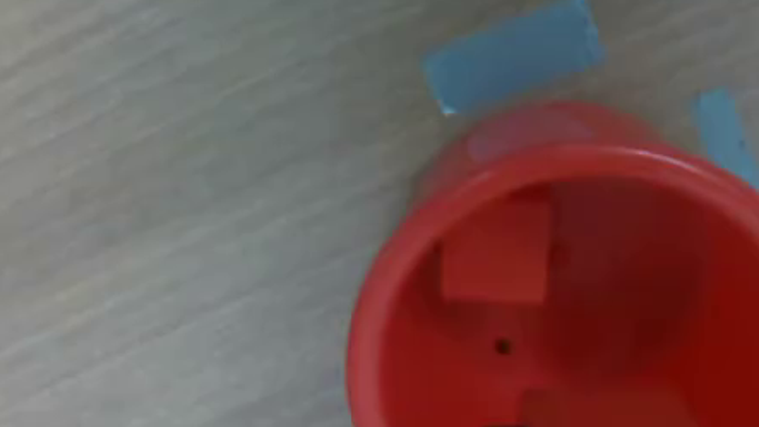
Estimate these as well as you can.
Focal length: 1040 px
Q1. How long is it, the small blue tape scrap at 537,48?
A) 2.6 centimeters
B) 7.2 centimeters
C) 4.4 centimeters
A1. C

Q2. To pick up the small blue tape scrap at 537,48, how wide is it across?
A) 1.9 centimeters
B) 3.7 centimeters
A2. A

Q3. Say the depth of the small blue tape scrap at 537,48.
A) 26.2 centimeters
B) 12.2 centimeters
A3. A

